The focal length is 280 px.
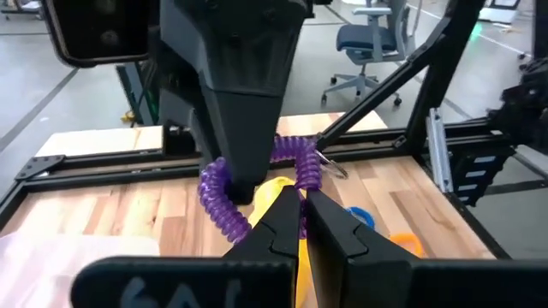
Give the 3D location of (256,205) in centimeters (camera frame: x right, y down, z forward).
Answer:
(-1.7, 4.5, 25.4)

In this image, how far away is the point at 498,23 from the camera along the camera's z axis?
3.752m

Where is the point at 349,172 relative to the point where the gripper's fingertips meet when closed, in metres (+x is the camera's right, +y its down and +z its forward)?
(0.132, 0.011, 0.422)

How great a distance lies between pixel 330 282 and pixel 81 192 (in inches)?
21.58

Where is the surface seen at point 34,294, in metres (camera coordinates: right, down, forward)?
(-0.305, 0.175, 0.349)

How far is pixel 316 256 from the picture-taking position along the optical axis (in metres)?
0.084

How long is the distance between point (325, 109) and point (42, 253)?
2064 mm

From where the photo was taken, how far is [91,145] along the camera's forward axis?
1.915 feet

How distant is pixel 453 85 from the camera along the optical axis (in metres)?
2.643

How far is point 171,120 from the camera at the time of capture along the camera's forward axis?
0.149 metres

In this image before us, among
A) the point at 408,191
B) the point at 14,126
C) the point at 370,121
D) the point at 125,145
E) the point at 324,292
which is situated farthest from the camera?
the point at 14,126

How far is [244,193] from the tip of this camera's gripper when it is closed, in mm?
23

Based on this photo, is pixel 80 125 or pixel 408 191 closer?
pixel 408 191

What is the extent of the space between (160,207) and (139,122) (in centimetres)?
170.4

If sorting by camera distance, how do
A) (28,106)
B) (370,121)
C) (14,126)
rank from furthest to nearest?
(28,106), (14,126), (370,121)

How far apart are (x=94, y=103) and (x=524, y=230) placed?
3.194m

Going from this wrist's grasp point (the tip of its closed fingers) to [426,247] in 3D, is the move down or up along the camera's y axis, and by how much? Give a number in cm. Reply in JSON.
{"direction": "down", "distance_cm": 11.5}

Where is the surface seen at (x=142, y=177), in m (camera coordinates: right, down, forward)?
(-0.243, 0.038, 0.504)

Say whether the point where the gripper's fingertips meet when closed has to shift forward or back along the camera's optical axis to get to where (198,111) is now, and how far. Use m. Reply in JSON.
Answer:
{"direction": "forward", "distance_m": 0.022}

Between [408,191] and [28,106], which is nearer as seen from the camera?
[408,191]

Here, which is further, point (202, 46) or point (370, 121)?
point (370, 121)

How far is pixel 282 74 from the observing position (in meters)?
0.111

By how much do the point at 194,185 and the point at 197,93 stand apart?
15.37 inches

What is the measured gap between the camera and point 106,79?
279.3 centimetres

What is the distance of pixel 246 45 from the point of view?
0.363 ft

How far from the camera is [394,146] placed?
56.3cm

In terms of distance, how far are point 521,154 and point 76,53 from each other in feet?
8.434
